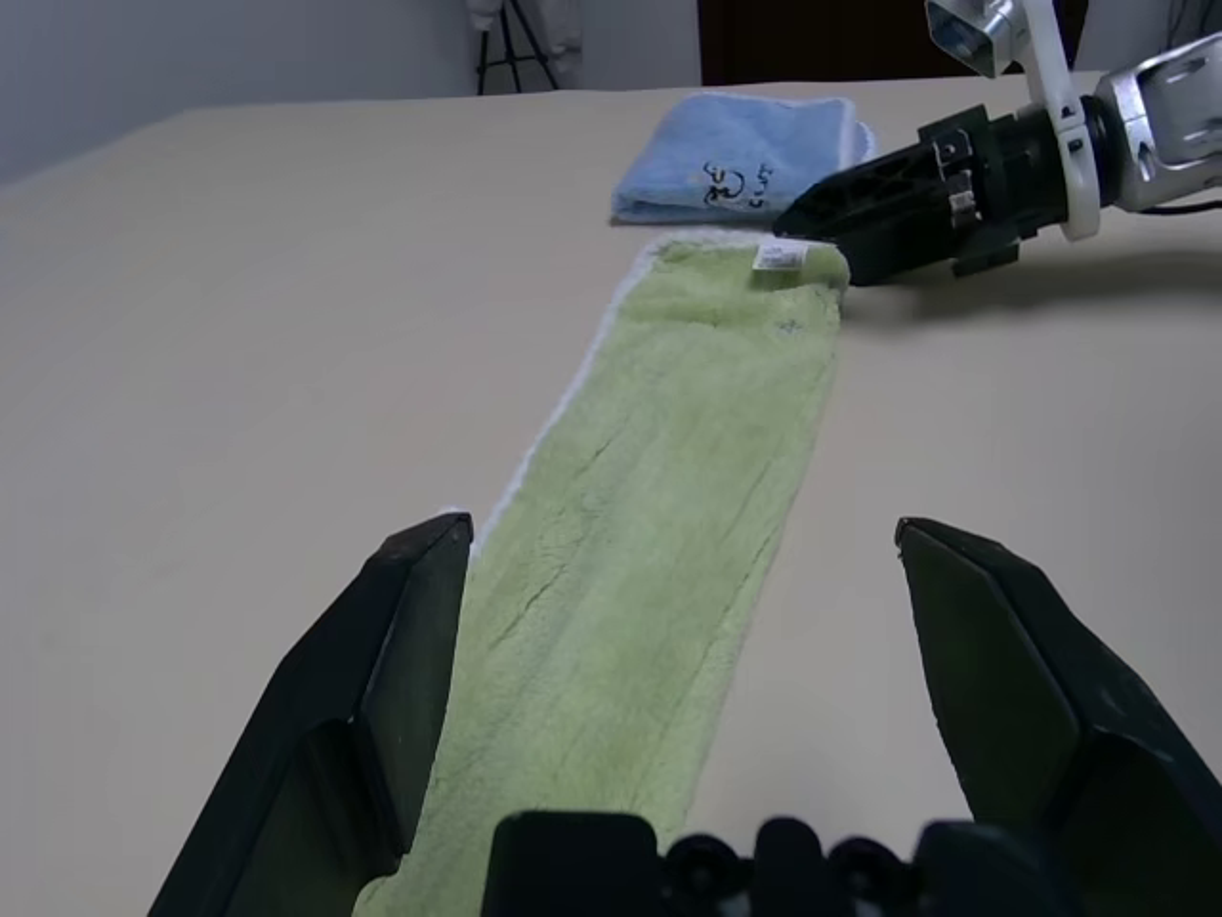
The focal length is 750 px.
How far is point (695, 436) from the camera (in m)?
0.32
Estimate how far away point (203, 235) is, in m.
0.65
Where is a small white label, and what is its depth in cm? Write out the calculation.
Position in the image: (778, 253)
Opposite edges: (757, 255), (804, 255)
Size in pixels = 804 − 757 = 47 px
Actual size ≈ 2.6 cm
Depth = focal length × actual size ÷ size in pixels = 750 × 2.6 ÷ 47 = 41.5 cm
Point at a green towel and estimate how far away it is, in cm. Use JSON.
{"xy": [625, 554], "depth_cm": 26.4}
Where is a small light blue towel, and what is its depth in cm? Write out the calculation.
Position in the image: (728, 157)
Opposite edges: (638, 157), (869, 157)
Size in pixels = 869 − 638 = 231 px
Actual size ≈ 15.6 cm
Depth = focal length × actual size ÷ size in pixels = 750 × 15.6 ÷ 231 = 50.6 cm
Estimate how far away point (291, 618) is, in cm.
28.5
